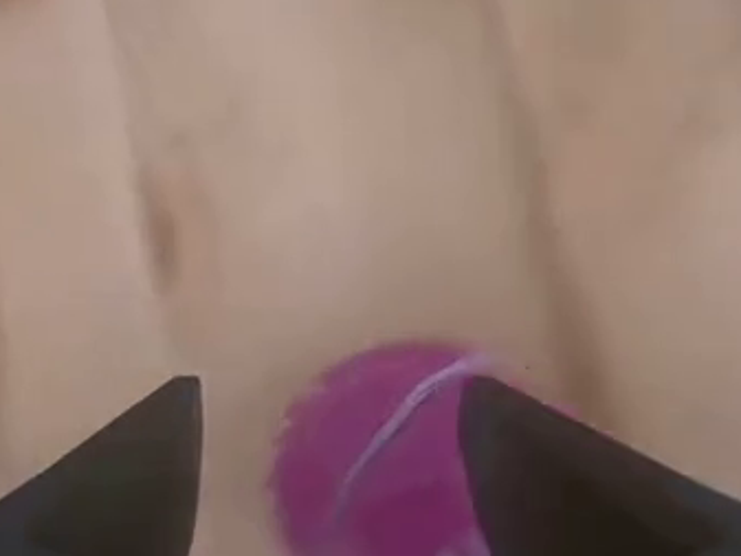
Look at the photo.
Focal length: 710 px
L/R offset to the purple ball located at 394,488 from the tips? Tell me briefly.

It comes to 0.013 m right.

Please estimate how far the purple ball located at 394,488 lies ahead of the gripper tips along its pointing axis. Tell me briefly.

Approximately 0.020 m.

Which way in the onboard image, up or down, gets the tool pointing at the purple ball located at 394,488? Tell me briefly.

It has to go down to point at the purple ball located at 394,488.

